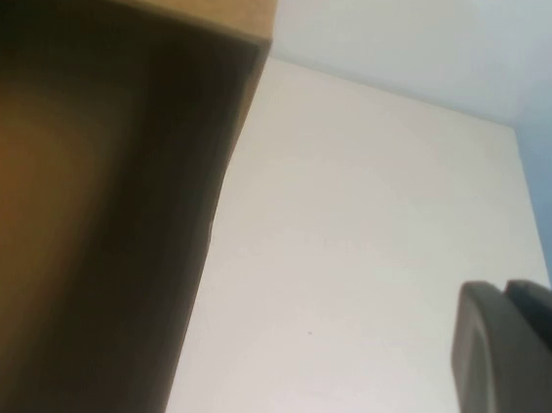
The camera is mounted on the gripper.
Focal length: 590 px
<question>What's the distance from my viewpoint to the point at (218, 212)? Measure in inches.</question>
<answer>23.0</answer>
<question>What is the distance between the point at (311, 263) and the point at (185, 369), measured point to point? Measure in inches.</question>
<answer>6.5</answer>
<question>What is the distance between the camera and the point at (319, 174)? Measure in inches.</question>
<answer>25.7</answer>
<question>What's the camera depth reading for the point at (236, 304)? Measure in inches.</question>
<answer>20.7</answer>
<question>So how far is the point at (236, 304) from the point at (455, 244)? Measure in inches.</question>
<answer>10.3</answer>
<question>Work out how far the point at (311, 263) is from the camera's viewpoint. Measure in inches.</question>
<answer>22.6</answer>
<question>depth from camera for the point at (543, 177)
Measure in inches.</question>
<answer>33.5</answer>
